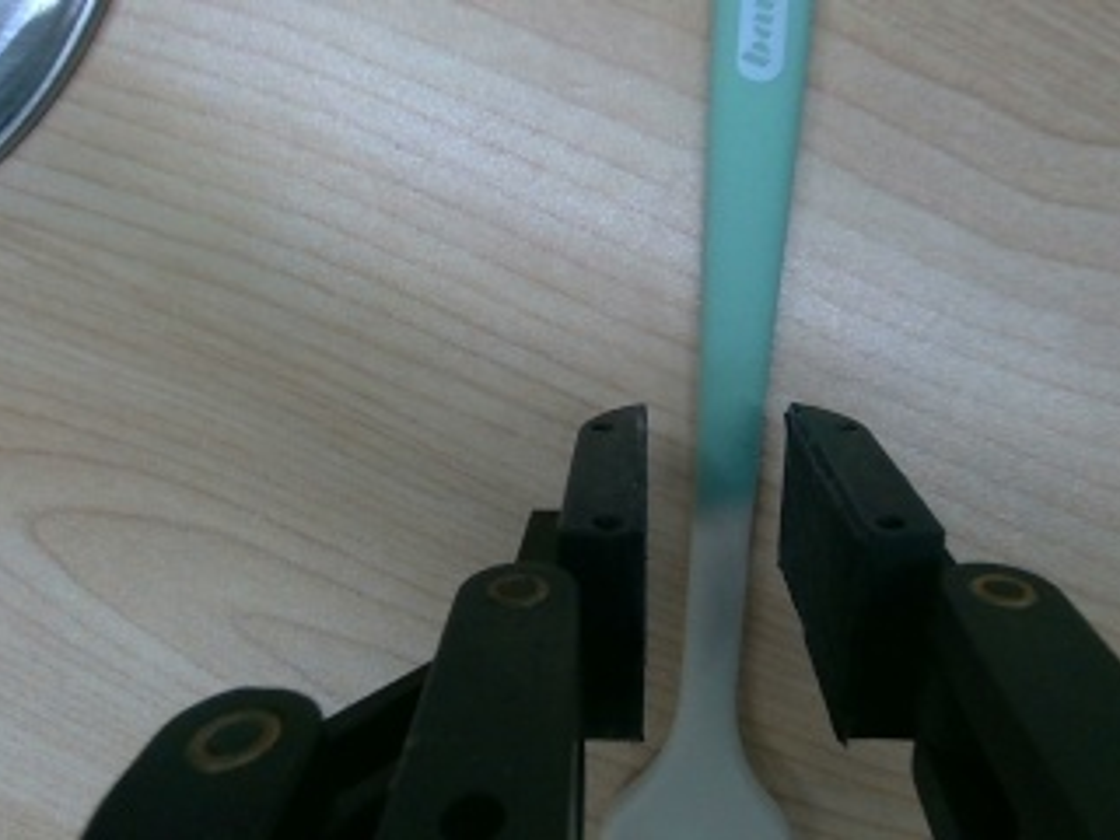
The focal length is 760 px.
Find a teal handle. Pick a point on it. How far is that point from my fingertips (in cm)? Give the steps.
Where the fingertips would meet: pixel (713, 463), depth ≈ 11.2 cm
Teal handle: pixel (750, 236), depth ≈ 11.8 cm
Forward = object depth - fingertip depth = 11.8 - 11.2 = 0.6 cm
Right of the fingertips ≈ 0.6 cm
Down from the fingertips ≈ -3.5 cm
Distance = sqrt(forward^2 + right^2 + down^2) = sqrt(0.6^2 + 0.6^2 + (-3.5)^2) = 3.6 cm
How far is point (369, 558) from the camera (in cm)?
12.7
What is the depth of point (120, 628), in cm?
12.9
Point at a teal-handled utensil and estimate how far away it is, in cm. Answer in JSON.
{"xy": [698, 796], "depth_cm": 11.1}
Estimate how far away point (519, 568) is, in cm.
7.3
